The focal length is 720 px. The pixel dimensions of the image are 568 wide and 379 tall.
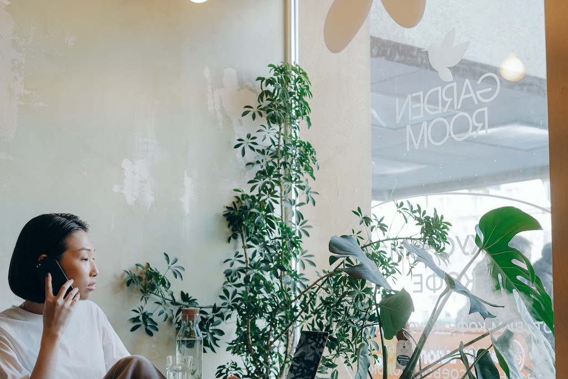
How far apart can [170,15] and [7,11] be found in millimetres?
805

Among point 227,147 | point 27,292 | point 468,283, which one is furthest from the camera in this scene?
point 227,147

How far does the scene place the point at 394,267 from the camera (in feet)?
10.9

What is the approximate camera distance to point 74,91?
318cm

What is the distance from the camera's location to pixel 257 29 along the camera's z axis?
389cm

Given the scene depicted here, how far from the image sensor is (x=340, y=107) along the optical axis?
3.82m

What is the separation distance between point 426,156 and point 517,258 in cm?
92

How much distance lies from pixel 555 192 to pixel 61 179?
2.05 m

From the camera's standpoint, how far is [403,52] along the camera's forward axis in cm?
350

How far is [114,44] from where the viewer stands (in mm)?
3344

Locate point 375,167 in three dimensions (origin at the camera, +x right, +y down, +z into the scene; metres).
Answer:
(0.46, -0.11, 3.59)

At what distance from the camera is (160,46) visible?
11.5ft

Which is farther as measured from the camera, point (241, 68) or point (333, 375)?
point (241, 68)

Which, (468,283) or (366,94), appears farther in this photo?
(366,94)

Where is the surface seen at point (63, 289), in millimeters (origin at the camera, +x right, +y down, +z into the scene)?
(-707, 322, 2300)

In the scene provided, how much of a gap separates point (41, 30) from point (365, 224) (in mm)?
1644

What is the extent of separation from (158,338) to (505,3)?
6.94 ft

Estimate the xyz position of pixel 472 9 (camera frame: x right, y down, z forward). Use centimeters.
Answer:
(82, -78, 312)

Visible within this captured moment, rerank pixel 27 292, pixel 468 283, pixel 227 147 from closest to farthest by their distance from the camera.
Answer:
pixel 27 292 → pixel 468 283 → pixel 227 147

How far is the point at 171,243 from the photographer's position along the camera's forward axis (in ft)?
11.1

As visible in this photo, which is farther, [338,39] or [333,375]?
[338,39]

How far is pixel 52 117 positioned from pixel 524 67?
6.51 ft

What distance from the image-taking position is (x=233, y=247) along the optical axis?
359cm
